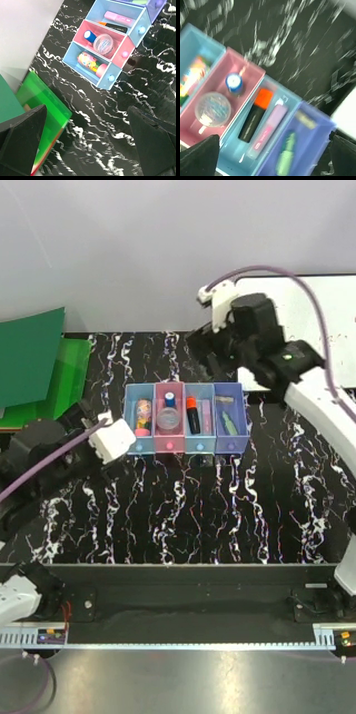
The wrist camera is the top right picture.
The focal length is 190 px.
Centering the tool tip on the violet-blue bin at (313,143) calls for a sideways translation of 3in right.
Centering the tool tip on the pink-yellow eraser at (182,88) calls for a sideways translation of 6in left.
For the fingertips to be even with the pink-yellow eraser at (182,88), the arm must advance 7in.
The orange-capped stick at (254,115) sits 9in from the gripper's fingertips.
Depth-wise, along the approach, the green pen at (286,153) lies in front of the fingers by 4in.
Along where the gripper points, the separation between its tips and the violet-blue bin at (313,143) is 4in.
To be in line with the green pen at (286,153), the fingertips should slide 1in right.
